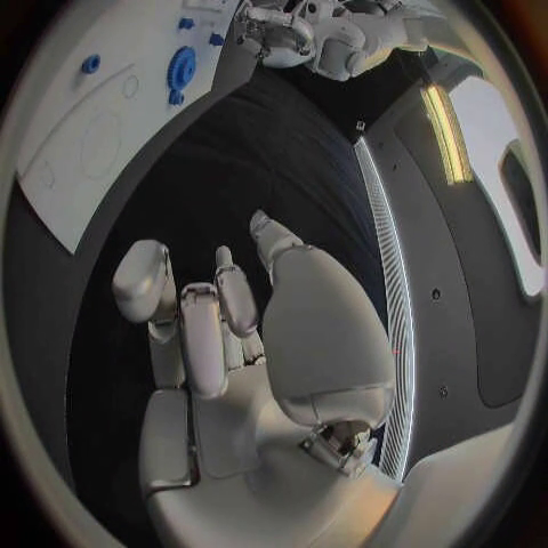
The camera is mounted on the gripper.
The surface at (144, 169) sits 19 cm from the camera.
